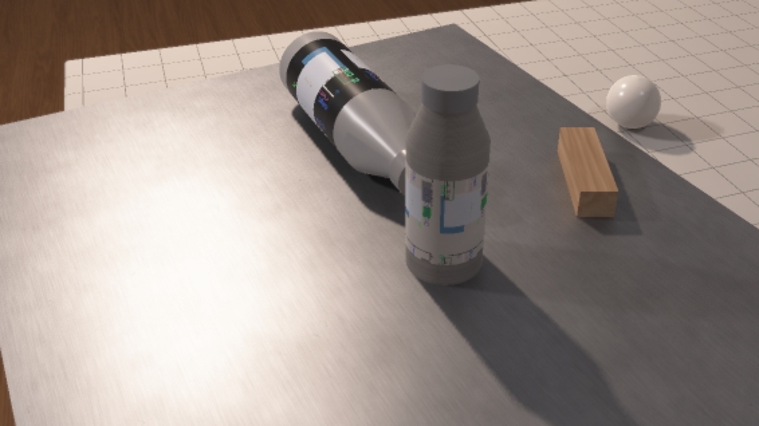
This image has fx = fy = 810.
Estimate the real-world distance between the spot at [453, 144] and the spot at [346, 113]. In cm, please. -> 13.7
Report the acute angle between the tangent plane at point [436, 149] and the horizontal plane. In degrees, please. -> 67
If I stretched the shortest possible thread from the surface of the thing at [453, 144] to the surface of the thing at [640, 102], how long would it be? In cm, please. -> 17.4
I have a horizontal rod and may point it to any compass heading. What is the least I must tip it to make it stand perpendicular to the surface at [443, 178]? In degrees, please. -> 1
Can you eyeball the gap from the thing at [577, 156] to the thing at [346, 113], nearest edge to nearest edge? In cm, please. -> 8.9
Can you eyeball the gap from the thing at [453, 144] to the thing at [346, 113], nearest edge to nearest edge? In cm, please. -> 2.4
